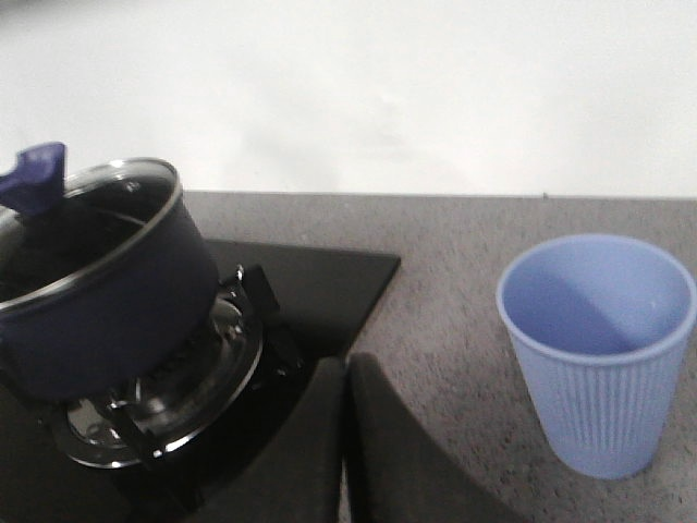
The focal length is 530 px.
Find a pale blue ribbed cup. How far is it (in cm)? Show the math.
Pixel: (599, 307)
Opposite edges: (553, 448), (616, 236)
Span in pixels = sqrt((616 - 553)^2 + (448 - 236)^2) = 221 px
Real span ≈ 11.6 cm
Depth = focal length * real span / span in pixels = 530 * 11.6 / 221 = 27.8 cm
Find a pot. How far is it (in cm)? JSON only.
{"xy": [110, 272], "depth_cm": 30.8}
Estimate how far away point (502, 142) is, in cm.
47.3
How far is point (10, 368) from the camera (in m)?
0.337
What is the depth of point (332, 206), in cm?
59.1
